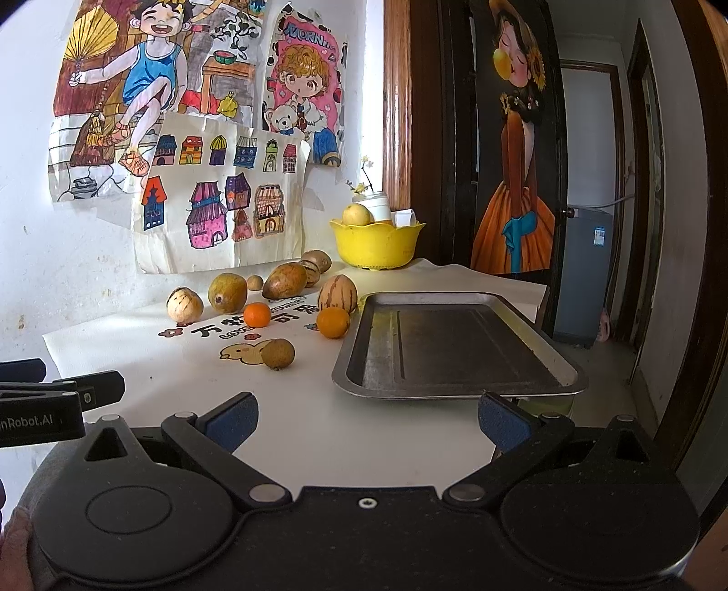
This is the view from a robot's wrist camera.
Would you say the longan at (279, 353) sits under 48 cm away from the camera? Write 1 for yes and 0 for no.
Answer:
1
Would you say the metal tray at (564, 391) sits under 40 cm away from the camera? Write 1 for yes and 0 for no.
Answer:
1
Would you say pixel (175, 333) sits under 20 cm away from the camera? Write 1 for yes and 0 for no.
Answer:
0
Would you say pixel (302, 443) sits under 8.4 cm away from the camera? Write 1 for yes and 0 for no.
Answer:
0
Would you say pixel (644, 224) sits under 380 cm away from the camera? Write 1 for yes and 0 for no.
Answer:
1
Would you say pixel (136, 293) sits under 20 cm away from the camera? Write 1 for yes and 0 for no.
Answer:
0
